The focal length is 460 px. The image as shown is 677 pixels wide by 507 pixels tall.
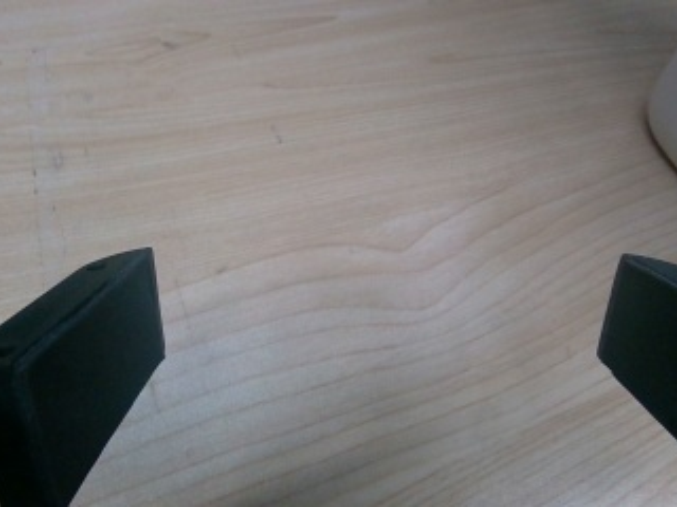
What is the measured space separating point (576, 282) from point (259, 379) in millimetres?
122

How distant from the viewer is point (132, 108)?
0.209m

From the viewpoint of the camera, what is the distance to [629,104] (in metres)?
0.236

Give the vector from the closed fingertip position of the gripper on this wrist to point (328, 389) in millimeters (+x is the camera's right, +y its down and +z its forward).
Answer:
(-13, 35, 31)

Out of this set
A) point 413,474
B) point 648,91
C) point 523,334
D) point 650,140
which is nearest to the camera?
point 413,474

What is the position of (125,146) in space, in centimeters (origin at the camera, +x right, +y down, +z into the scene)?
(-9.1, -4.6, 19.6)

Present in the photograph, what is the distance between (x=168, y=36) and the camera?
9.51 inches

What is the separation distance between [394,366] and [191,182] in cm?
10.9

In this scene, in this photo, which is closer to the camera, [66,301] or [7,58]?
[66,301]

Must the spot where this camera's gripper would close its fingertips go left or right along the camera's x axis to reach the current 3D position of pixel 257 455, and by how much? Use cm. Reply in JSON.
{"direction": "left", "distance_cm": 3.3}

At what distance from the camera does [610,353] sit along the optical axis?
8.6 centimetres

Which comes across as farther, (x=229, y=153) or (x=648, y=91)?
(x=648, y=91)

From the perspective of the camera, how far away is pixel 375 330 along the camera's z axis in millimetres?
157

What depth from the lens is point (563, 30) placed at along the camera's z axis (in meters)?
0.274

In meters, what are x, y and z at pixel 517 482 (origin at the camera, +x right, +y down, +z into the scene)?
(0.052, 0.067, 0.133)

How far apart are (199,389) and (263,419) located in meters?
0.022

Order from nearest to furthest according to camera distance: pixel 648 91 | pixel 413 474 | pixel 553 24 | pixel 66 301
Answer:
pixel 66 301 < pixel 413 474 < pixel 648 91 < pixel 553 24

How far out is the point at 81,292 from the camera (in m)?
0.070

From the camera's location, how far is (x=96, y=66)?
225 millimetres

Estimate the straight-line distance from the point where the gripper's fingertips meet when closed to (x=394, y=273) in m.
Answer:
0.057

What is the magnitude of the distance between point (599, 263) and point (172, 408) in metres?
0.163

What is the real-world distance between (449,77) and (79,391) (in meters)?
0.228

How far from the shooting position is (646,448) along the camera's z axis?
14.1 cm

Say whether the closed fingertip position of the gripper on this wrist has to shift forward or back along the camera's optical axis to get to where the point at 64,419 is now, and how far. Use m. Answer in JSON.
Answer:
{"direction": "back", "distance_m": 0.052}

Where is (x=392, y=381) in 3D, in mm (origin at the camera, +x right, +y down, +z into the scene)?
(17, 41, 147)

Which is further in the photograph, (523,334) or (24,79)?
(24,79)

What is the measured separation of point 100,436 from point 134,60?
21.4cm
